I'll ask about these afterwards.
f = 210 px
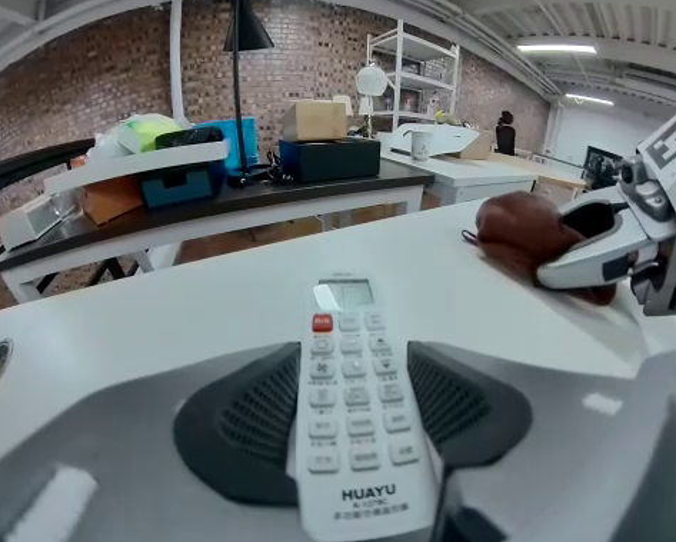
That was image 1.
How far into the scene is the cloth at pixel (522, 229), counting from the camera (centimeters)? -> Around 15.4 cm.
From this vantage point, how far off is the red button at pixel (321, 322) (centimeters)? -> Around 10.8 cm.
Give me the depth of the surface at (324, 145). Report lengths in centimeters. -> Around 39.7 cm.
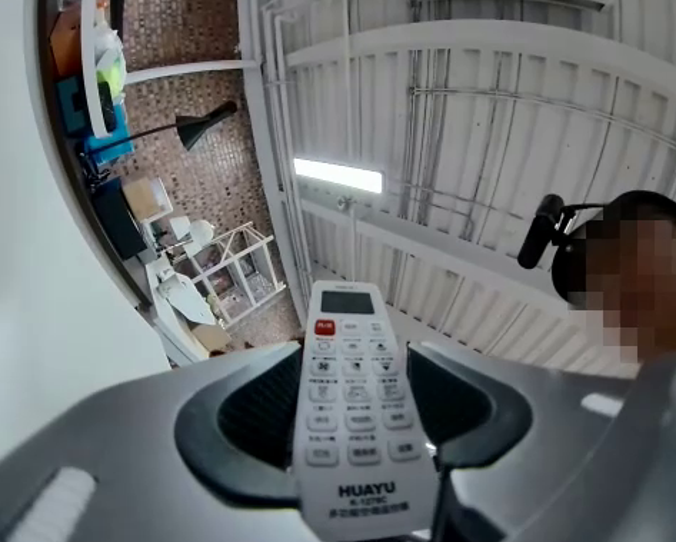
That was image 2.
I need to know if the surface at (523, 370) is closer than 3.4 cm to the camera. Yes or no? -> No.
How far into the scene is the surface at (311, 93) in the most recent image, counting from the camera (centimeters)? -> Around 221.3 cm.
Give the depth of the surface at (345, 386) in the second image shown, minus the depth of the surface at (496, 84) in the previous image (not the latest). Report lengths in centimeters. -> -259.8 cm.
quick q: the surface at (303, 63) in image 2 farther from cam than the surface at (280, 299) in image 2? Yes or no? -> No.
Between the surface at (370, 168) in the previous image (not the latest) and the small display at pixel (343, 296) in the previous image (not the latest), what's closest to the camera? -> The small display at pixel (343, 296) in the previous image (not the latest).
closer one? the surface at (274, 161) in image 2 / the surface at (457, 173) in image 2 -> The surface at (457, 173) in image 2.
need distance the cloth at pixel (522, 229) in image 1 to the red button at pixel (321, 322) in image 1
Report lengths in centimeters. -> Around 18.7 cm.
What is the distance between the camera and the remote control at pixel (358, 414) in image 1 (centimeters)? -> Around 8.0 cm.
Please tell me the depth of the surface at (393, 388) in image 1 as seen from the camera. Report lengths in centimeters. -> Around 8.9 cm.
